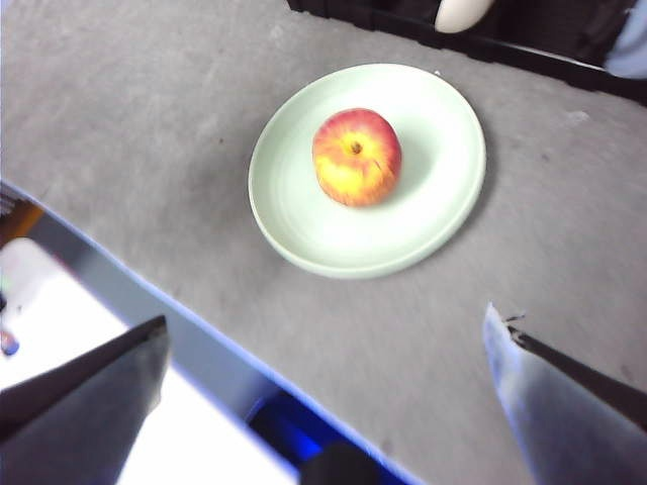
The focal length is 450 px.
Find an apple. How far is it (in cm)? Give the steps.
Position in the image: (356, 146)
Opposite edges: (356, 108), (356, 205)
Span in pixels = 205 - 108 = 97 px
Actual span ≈ 7.3 cm
Depth = focal length × actual span / span in pixels = 450 × 7.3 / 97 = 33.9 cm
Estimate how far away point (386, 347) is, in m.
0.34
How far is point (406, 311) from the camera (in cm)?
34.5
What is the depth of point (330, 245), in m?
0.38
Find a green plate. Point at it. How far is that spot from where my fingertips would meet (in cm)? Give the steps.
Where the fingertips would meet: at (331, 328), depth ≈ 13.4 cm
Green plate: at (329, 237), depth ≈ 38.5 cm
Forward = object depth - fingertip depth = 38.5 - 13.4 = 25.1 cm
Right of the fingertips ≈ -0.2 cm
Down from the fingertips ≈ -2.9 cm
Total distance = √(forward² + right² + down²) = √(25.1² + (-0.2)² + (-2.9)²) = 25.3 cm
